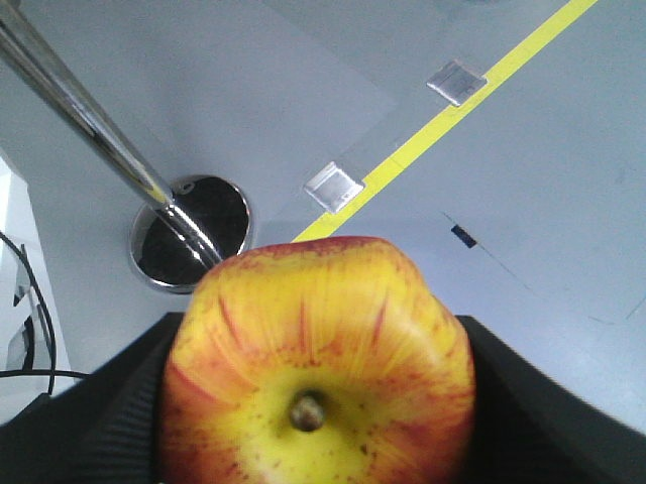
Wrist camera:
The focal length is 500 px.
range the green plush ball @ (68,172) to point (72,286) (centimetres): no green plush ball in this image
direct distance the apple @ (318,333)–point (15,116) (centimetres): 176
